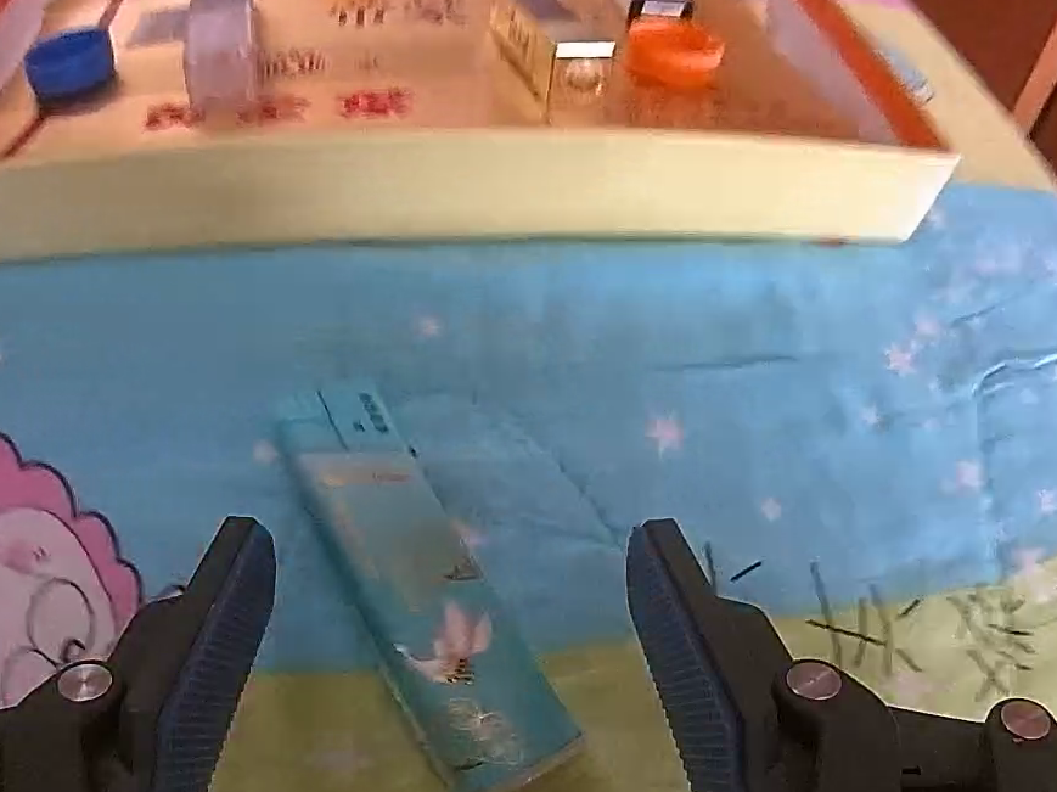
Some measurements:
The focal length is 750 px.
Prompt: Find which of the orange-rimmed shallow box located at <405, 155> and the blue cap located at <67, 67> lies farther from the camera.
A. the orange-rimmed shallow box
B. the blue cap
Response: B. the blue cap

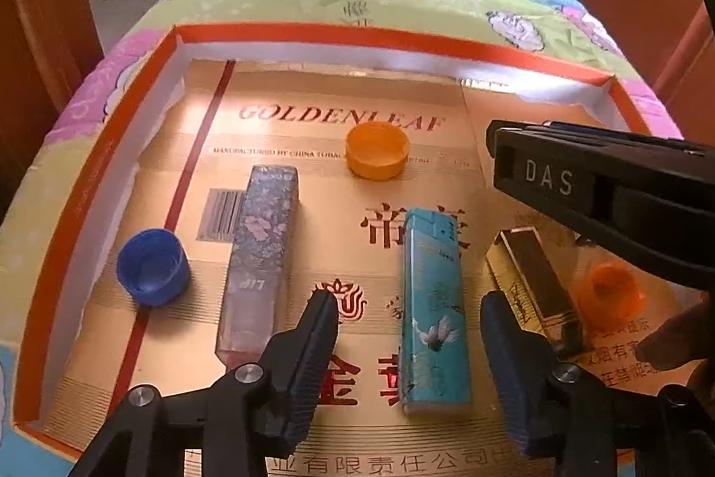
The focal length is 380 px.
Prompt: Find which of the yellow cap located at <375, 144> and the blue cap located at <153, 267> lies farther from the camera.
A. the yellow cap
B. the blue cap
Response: A. the yellow cap

